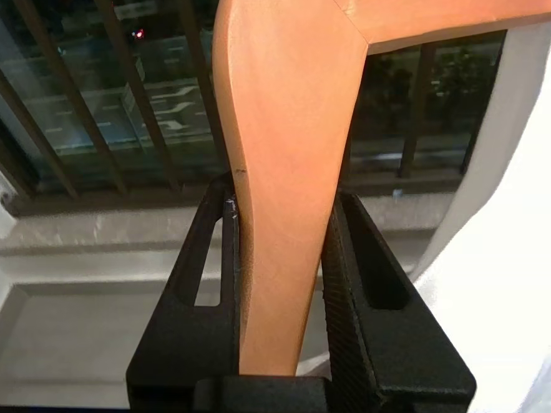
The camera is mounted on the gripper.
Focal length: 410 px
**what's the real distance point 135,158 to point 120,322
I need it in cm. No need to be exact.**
Around 48 cm, point to point.

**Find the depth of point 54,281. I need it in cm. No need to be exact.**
Point 54,281 sits about 109 cm away.

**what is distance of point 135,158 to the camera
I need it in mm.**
896 mm from the camera.

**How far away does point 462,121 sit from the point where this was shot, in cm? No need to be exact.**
That's 84 cm.

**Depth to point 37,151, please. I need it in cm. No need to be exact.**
Depth: 92 cm.

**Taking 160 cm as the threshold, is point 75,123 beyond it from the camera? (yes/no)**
no

